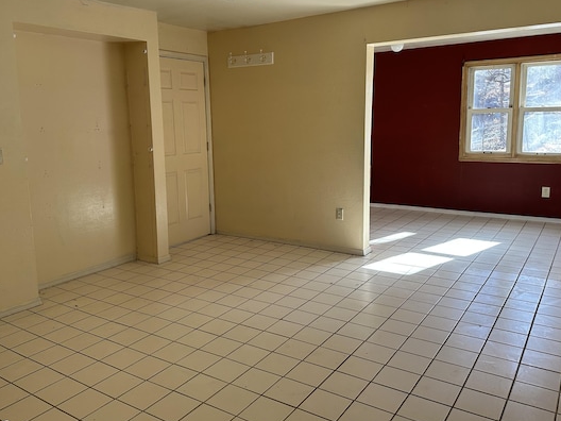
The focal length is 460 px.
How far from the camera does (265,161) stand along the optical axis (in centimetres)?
506

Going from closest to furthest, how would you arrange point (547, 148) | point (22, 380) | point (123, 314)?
1. point (22, 380)
2. point (123, 314)
3. point (547, 148)

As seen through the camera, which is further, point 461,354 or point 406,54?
point 406,54

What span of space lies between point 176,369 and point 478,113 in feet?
17.4

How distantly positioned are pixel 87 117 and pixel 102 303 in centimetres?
167

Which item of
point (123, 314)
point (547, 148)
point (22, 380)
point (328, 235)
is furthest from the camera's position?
point (547, 148)

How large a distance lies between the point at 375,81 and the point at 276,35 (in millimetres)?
2649

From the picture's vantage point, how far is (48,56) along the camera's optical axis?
3624mm

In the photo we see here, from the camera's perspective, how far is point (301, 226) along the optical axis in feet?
16.2

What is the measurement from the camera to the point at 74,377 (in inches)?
97.4

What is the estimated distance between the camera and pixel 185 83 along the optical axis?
4.96 m

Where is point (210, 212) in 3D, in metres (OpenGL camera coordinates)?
(-0.85, -0.02, -5.52)

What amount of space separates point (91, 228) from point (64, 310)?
3.23 feet

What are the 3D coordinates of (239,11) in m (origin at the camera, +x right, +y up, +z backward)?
(-0.38, 1.84, -4.13)

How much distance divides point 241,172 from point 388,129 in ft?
8.96

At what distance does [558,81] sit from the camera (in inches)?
222

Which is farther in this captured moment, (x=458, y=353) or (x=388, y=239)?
(x=388, y=239)

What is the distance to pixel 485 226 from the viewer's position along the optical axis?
5762 mm

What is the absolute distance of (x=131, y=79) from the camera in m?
4.27

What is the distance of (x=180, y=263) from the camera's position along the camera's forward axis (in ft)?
14.7

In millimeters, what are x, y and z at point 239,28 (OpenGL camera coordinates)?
(-448, 1992, -4909)

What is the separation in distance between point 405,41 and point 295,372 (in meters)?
3.02

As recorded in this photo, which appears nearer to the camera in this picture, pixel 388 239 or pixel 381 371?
pixel 381 371
